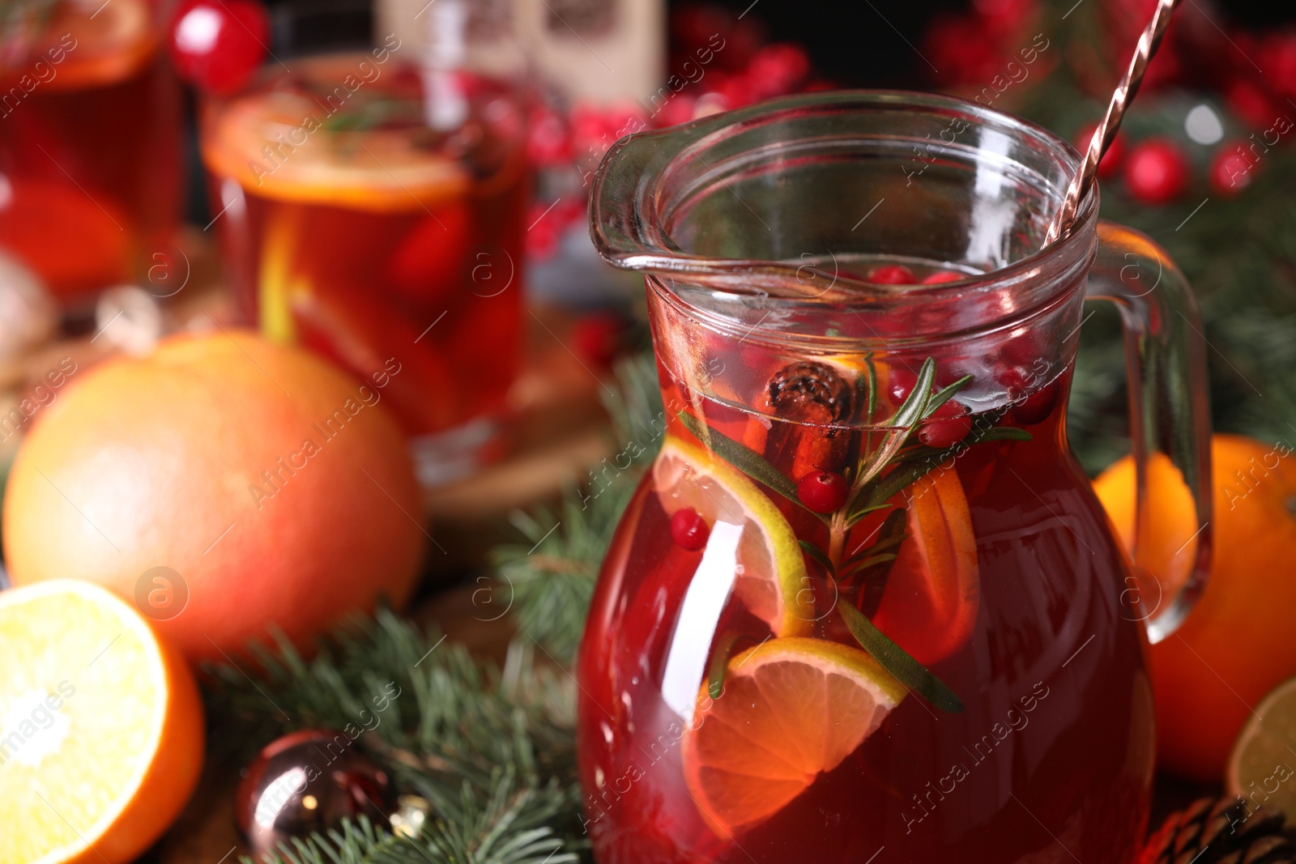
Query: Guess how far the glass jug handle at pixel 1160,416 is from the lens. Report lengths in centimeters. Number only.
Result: 40.4
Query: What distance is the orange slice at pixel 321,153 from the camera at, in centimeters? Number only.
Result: 55.9
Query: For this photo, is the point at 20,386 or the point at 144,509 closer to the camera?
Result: point at 144,509
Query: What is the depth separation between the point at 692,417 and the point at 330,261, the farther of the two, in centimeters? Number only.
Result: 20.3
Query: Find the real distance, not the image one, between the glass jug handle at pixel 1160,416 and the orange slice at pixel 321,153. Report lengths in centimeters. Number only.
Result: 26.7
